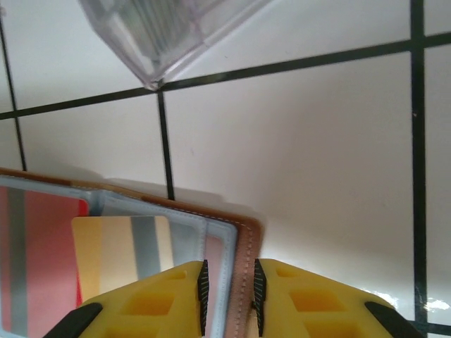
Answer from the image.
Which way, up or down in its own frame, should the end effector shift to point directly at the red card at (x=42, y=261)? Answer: down
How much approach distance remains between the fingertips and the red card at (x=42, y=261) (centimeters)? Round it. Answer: around 4cm
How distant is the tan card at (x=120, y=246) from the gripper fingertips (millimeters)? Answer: around 64mm
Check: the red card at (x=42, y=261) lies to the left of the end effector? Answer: yes
